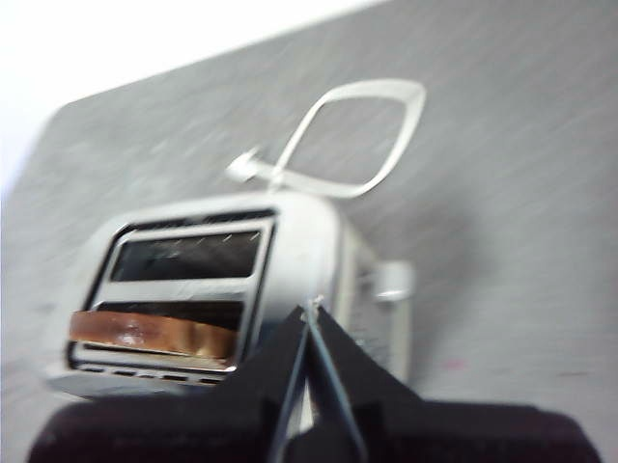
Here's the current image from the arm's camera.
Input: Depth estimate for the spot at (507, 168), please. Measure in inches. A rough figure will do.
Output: The spot at (507, 168) sits about 18 in away.
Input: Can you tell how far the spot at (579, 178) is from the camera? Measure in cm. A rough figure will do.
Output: Its depth is about 41 cm.
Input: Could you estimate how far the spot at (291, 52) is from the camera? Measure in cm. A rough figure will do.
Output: The spot at (291, 52) sits about 71 cm away.
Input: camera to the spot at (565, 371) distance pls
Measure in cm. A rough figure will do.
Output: About 34 cm.
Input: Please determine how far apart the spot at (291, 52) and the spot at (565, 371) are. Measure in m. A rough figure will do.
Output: Somewhere around 0.60 m.
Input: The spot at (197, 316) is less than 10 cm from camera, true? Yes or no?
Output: No
